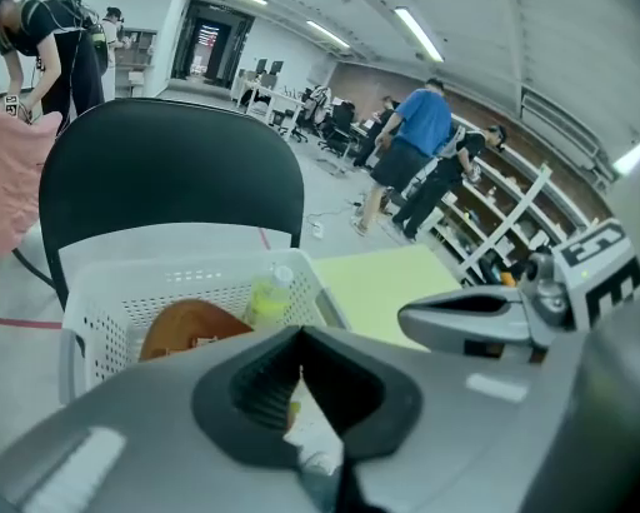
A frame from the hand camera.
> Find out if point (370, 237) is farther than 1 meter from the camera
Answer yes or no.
yes
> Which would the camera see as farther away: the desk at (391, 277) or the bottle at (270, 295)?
desk
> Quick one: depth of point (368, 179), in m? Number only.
3.50
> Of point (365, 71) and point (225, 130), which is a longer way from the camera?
point (365, 71)
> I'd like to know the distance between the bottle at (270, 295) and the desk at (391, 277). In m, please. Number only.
0.62
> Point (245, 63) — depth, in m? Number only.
3.13
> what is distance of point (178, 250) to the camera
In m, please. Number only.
0.83
